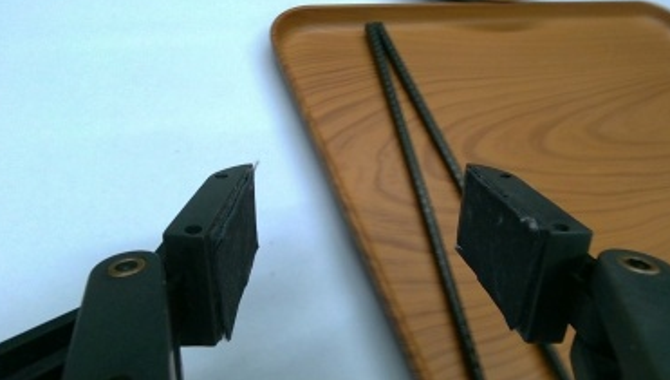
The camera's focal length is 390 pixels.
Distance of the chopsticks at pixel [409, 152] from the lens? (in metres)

Looks like 0.193m.

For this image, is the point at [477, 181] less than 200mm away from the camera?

Yes.

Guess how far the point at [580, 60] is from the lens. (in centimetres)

28.5cm, roughly.

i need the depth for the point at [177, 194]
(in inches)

6.1in from the camera.

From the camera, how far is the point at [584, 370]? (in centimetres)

That's 6.8cm.

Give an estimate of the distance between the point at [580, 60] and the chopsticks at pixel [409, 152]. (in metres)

They're about 0.186m apart.

